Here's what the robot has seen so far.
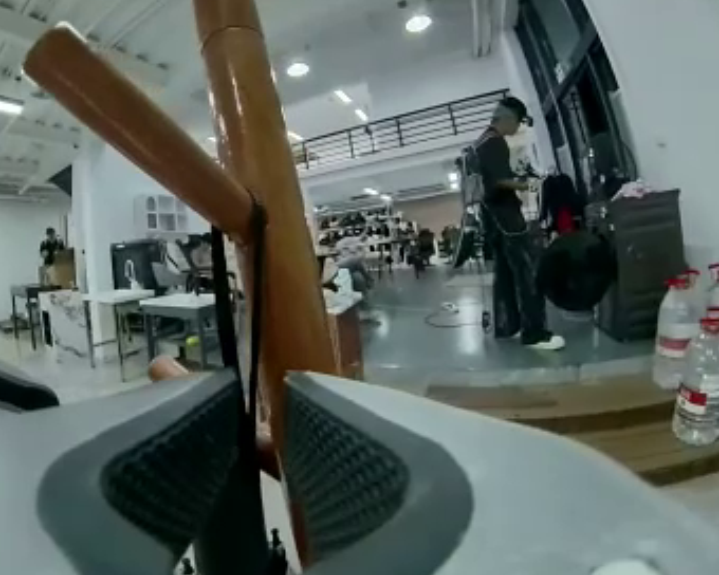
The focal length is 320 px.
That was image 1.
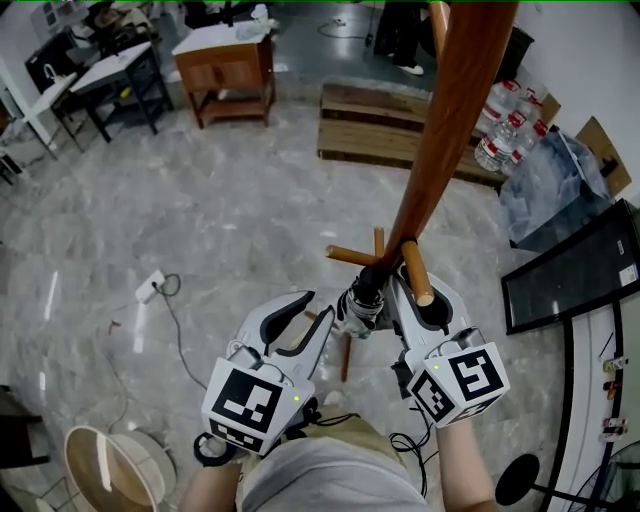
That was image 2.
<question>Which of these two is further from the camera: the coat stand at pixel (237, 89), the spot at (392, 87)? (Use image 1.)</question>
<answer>spot at (392, 87)</answer>
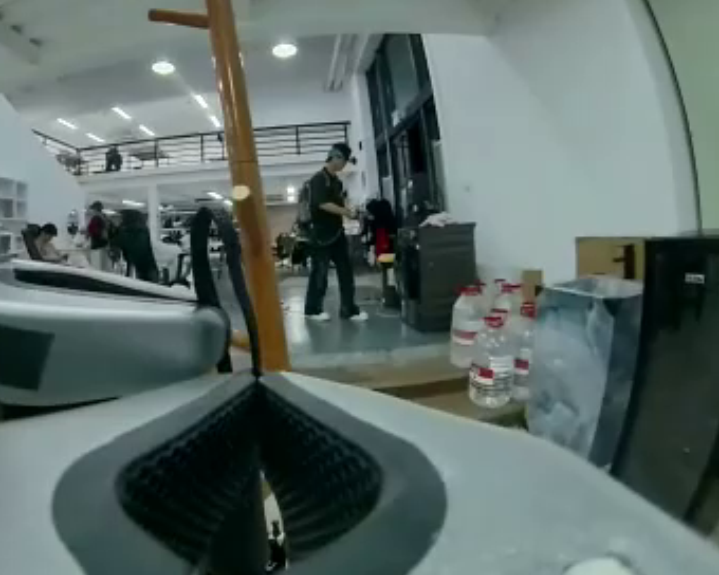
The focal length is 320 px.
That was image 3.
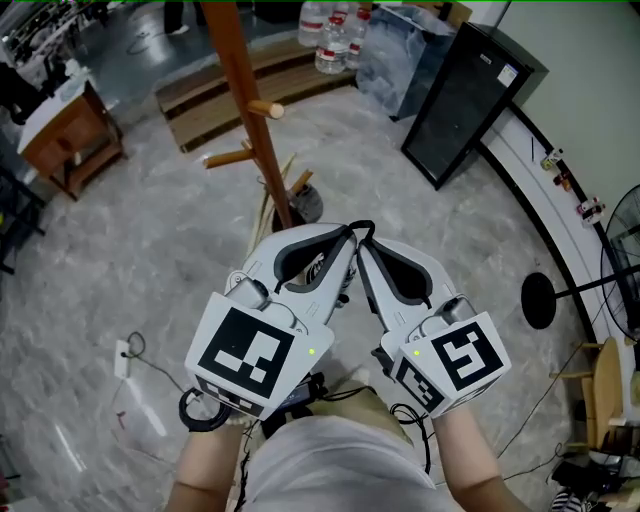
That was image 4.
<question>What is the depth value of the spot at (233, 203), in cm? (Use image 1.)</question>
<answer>9.7</answer>
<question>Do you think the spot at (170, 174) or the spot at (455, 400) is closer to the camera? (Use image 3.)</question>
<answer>spot at (455, 400)</answer>
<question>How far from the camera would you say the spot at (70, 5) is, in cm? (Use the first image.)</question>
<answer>96.7</answer>
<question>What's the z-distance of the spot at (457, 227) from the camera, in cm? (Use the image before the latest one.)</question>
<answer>253.6</answer>
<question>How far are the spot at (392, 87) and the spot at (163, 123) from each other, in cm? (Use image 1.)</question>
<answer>695.6</answer>
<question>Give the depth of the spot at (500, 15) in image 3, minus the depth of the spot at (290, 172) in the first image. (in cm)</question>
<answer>180.8</answer>
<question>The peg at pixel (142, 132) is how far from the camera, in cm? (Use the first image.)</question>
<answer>6.4</answer>
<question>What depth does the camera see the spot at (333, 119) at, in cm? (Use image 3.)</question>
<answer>577.8</answer>
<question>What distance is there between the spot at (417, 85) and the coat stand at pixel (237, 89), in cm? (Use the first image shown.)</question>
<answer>698.1</answer>
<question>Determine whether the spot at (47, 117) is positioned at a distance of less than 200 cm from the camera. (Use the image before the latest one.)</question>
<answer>no</answer>
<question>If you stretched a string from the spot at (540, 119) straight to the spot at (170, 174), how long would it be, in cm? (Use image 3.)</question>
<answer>558.3</answer>
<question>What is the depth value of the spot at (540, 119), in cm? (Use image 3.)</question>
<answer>196.9</answer>
